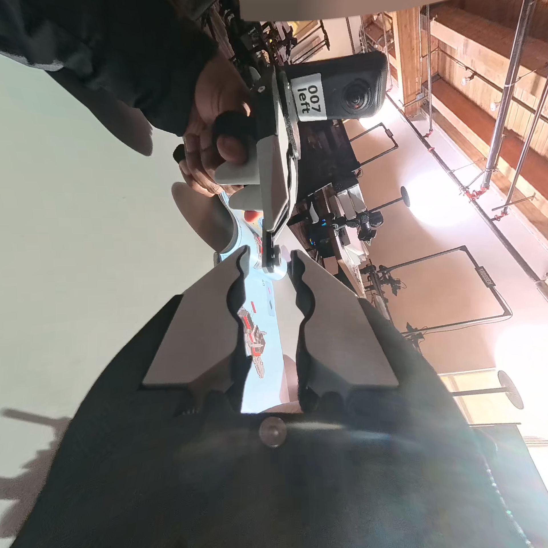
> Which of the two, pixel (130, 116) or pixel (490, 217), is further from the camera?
It would be pixel (490, 217).
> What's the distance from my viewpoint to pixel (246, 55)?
2.65 m from the camera.
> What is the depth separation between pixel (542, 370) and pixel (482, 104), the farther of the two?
1.11 m behind.
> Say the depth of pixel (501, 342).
Roughly 2.99 m.
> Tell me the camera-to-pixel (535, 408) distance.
2.63 m.
